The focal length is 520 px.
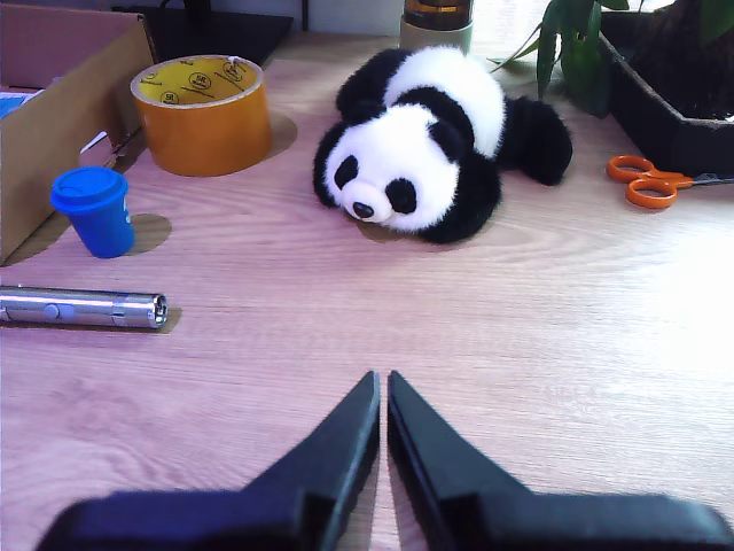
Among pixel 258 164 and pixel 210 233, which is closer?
pixel 210 233

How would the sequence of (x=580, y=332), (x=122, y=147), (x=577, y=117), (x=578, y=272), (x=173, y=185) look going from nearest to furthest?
(x=580, y=332)
(x=578, y=272)
(x=173, y=185)
(x=122, y=147)
(x=577, y=117)

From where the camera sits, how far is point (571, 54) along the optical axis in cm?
44.4

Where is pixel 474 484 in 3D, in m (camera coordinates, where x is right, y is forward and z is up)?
(0.015, 0.080, -0.032)

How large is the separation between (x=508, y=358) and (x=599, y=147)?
0.23 metres

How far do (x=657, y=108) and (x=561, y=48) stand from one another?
12.9 centimetres

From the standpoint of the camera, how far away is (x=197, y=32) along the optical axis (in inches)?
20.00

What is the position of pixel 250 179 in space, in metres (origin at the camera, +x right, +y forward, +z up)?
(-0.083, 0.354, 0.065)

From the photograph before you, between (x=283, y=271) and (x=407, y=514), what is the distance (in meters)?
0.21

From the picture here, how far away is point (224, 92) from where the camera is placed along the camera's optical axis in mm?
391

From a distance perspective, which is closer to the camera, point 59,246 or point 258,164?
point 59,246

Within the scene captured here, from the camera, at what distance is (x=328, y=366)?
247 millimetres

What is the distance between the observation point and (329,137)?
1.053ft

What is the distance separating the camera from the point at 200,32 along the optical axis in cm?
50.8

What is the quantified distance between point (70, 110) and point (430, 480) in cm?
35.0

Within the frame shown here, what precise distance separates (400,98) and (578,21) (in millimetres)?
213

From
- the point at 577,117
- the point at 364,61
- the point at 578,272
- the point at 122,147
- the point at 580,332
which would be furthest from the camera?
the point at 364,61

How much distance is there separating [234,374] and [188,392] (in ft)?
0.07

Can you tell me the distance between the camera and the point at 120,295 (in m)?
0.25

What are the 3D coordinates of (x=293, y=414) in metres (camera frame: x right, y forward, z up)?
(-0.035, 0.228, -0.061)

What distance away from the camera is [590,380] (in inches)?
9.67

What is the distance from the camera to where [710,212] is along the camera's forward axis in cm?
34.2

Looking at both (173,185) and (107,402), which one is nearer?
(107,402)
